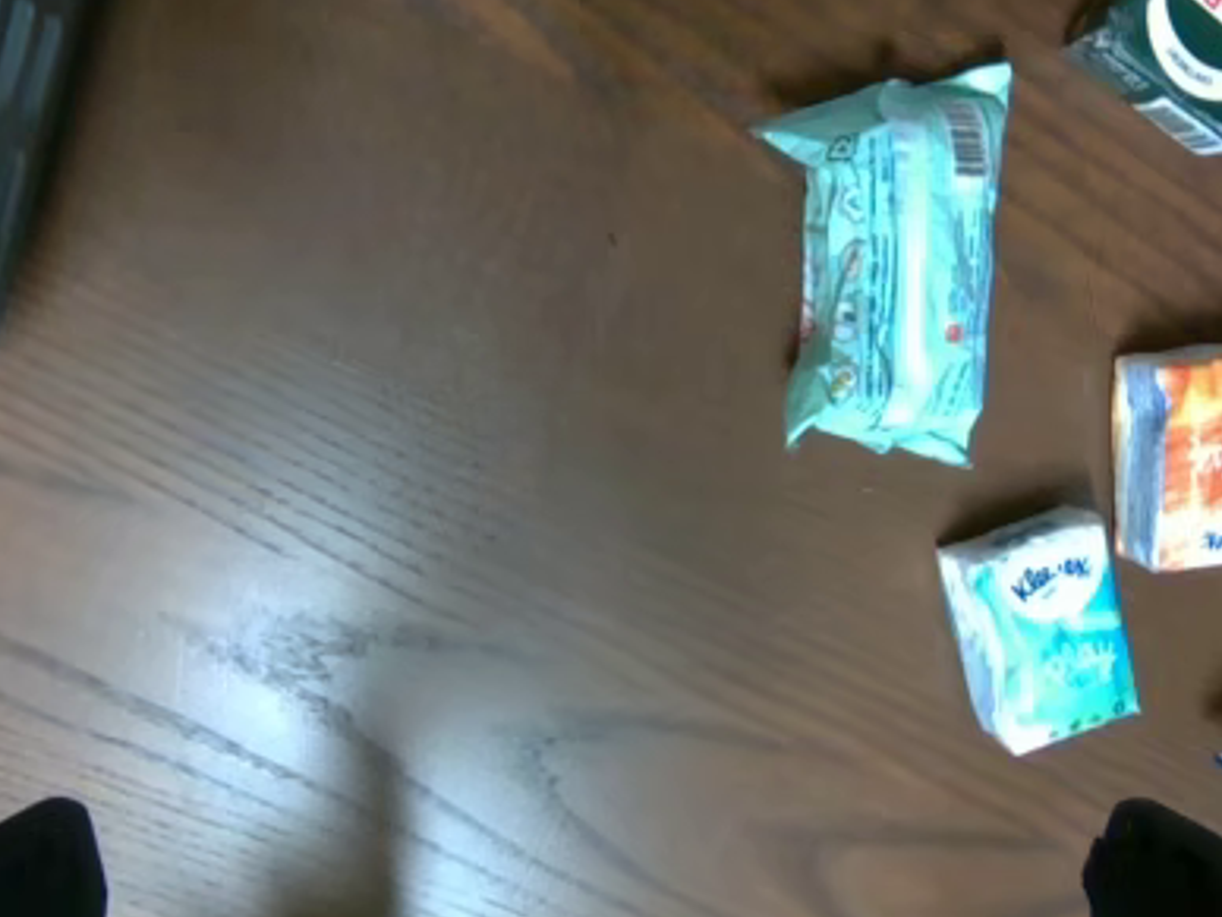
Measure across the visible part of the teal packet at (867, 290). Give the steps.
Actual size ≈ 10.8 cm
Opposite edges: (855, 440), (885, 82)
Apparent size = sqrt((885 - 855)^2 + (440 - 82)^2) = 359 px
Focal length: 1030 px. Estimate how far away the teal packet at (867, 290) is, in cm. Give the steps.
Depth = focal length * actual size / apparent size = 1030 * 10.8 / 359 = 31.0 cm
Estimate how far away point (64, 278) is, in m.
0.323
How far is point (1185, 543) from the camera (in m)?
0.341
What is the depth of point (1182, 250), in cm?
34.9
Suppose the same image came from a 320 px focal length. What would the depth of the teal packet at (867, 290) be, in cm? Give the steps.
Depth = focal length * actual size / apparent size = 320 * 10.8 / 359 = 9.6 cm
